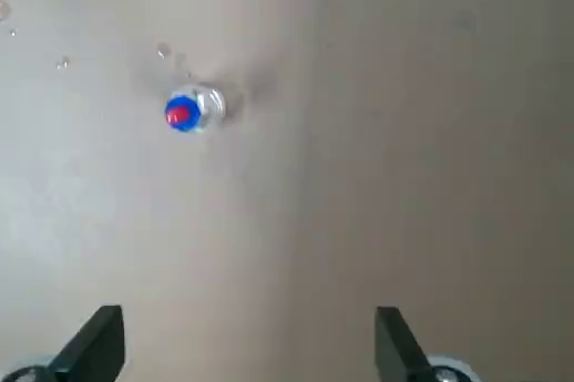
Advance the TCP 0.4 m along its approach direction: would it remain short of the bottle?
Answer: no
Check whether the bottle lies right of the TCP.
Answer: no
